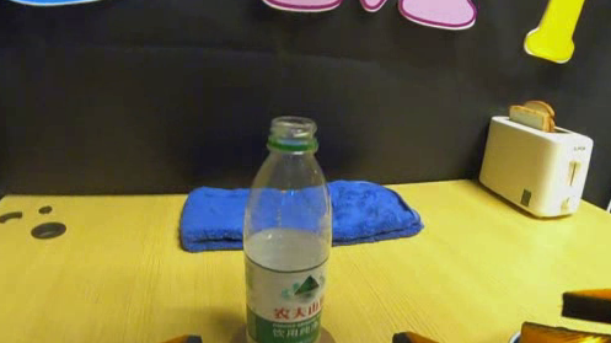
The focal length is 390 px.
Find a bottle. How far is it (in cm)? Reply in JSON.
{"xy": [287, 228], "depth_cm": 25.6}
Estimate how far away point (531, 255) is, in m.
0.527
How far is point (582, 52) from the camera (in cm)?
66.8
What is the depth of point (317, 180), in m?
0.258
